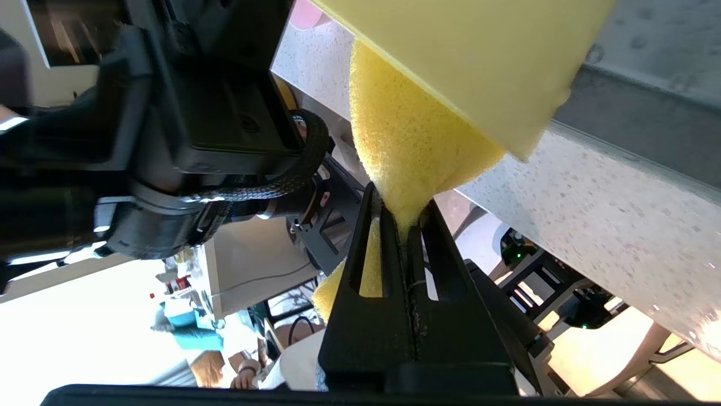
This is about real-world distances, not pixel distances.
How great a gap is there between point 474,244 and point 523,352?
758mm

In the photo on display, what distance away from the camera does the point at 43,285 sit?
3155 millimetres

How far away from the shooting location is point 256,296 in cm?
169.8

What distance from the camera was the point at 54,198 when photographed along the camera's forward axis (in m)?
0.165

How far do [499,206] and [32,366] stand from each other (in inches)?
166.44

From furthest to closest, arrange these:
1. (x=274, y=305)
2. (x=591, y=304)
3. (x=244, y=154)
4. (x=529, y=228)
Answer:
(x=274, y=305) > (x=591, y=304) > (x=529, y=228) > (x=244, y=154)

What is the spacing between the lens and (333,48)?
470 millimetres

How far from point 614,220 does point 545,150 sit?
0.073 meters

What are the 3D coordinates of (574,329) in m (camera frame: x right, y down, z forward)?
(0.573, 0.345, 0.969)

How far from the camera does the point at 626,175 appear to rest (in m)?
0.256

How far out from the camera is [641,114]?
1.090 feet

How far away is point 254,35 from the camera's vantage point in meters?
0.147

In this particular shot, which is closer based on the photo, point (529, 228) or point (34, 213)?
point (34, 213)

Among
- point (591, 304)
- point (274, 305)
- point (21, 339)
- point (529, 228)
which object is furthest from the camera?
point (21, 339)

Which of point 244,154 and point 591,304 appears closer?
point 244,154

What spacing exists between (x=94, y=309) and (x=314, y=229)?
147.56 inches

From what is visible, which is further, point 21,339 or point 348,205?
point 21,339

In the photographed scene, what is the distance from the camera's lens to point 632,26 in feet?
1.278

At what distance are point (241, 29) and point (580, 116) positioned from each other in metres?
0.296

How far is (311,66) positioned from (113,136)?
15.59 inches

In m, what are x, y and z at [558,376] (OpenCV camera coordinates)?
(0.583, 0.517, 1.061)

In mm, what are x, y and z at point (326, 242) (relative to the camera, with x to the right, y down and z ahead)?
(-55, 65, 585)

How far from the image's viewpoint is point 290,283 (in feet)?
5.864
